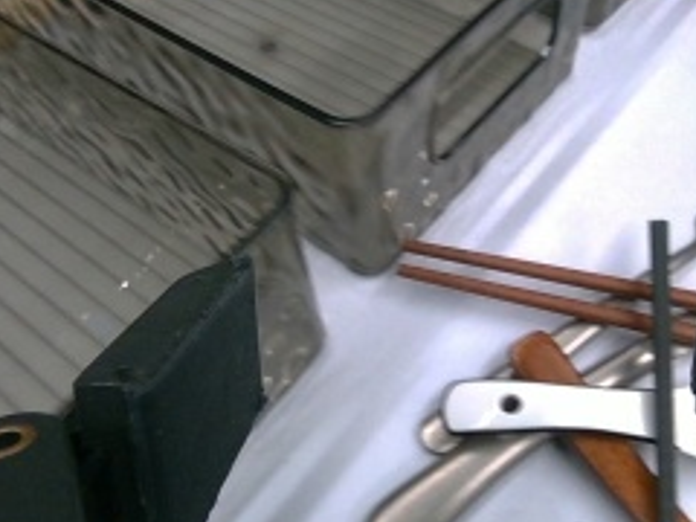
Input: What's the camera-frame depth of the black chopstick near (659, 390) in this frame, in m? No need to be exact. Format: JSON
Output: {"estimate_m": 0.18}
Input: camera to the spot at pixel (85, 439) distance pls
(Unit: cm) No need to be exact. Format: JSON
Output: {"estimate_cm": 7}
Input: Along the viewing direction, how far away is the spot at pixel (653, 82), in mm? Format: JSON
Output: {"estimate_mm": 275}
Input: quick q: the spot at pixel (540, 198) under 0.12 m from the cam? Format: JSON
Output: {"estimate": false}
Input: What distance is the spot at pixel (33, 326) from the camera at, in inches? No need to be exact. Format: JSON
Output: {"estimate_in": 9}
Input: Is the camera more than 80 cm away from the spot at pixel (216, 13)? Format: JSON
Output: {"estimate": false}
